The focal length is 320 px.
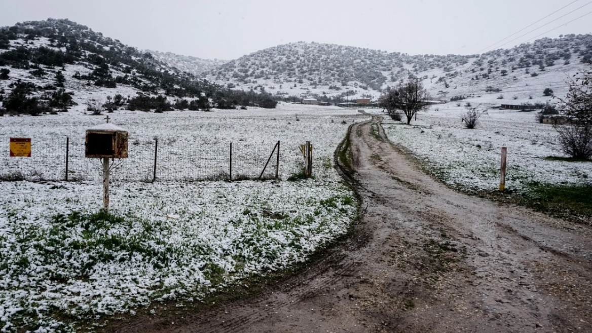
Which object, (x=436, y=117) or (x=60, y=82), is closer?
(x=60, y=82)

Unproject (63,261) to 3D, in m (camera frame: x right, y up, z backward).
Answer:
(-4.20, -1.71, -5.79)

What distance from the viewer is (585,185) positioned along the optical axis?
13.6m

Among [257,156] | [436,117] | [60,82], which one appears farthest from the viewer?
[436,117]

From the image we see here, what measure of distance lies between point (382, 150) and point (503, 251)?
18.2m

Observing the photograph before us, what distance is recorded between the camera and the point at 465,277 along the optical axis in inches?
244

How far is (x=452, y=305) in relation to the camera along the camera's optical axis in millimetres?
5199

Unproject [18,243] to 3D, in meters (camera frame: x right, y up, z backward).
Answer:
(-5.31, -1.48, -6.14)

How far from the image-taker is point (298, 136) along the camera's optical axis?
31578 millimetres

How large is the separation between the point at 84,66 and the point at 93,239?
228ft

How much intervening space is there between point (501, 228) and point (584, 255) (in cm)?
199

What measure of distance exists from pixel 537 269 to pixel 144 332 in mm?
7279

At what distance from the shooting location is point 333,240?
802 centimetres

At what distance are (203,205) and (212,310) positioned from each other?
5.13 m

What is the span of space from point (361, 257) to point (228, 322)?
3.45 metres

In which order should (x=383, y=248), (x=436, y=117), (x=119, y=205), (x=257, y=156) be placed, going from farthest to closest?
(x=436, y=117) → (x=257, y=156) → (x=119, y=205) → (x=383, y=248)

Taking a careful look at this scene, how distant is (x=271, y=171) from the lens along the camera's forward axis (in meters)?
16.0

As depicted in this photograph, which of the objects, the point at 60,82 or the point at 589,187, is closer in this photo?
the point at 589,187

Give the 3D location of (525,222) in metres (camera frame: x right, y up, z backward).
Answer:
(6.93, -1.67, -9.66)

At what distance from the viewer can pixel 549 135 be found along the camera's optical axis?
39.6m

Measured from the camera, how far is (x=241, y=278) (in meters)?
5.96

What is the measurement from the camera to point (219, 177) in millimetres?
13930

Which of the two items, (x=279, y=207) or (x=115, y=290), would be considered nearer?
(x=115, y=290)
